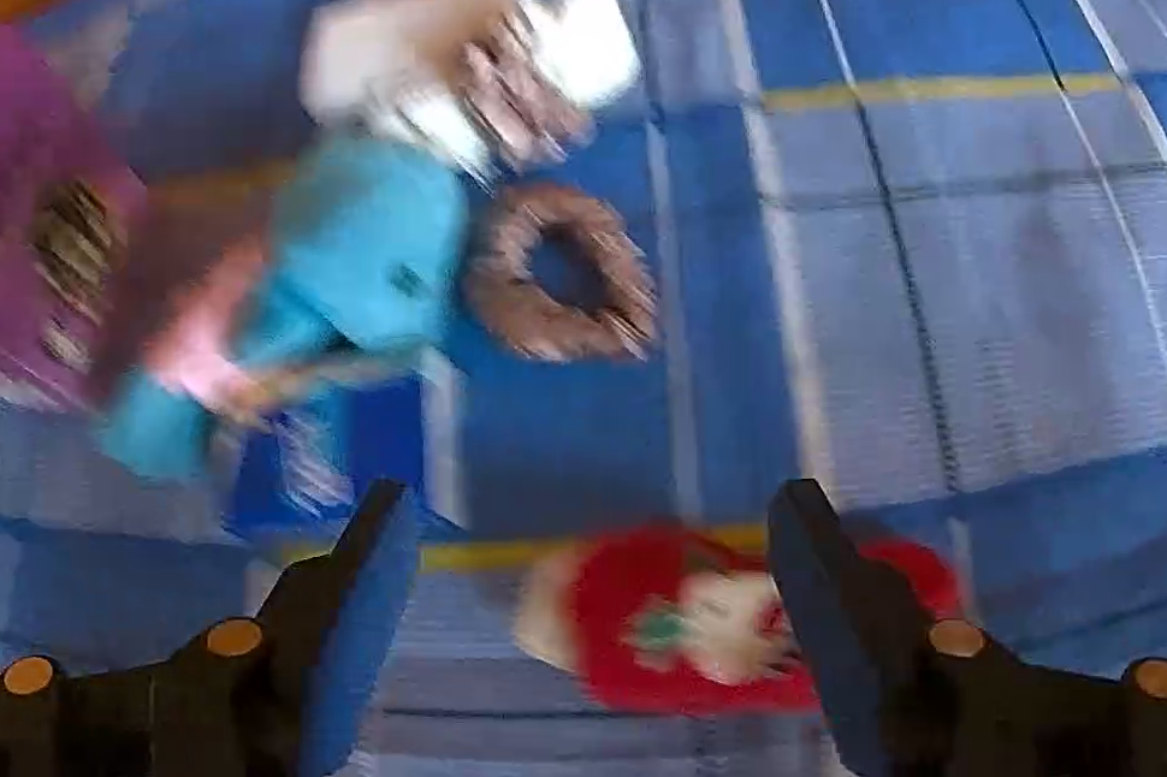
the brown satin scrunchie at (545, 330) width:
5.9 centimetres
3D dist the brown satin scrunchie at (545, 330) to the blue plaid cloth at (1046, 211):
18.3 centimetres
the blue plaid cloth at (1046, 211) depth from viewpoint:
23.1 centimetres
